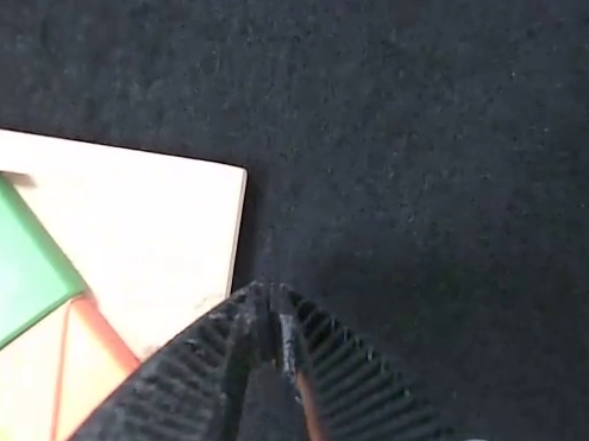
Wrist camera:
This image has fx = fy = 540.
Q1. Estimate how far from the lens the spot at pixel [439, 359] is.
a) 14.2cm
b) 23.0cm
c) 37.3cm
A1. a

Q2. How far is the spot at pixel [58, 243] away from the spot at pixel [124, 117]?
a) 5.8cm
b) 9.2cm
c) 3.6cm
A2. c

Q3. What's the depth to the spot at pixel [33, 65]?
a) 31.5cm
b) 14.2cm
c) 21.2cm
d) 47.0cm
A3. b

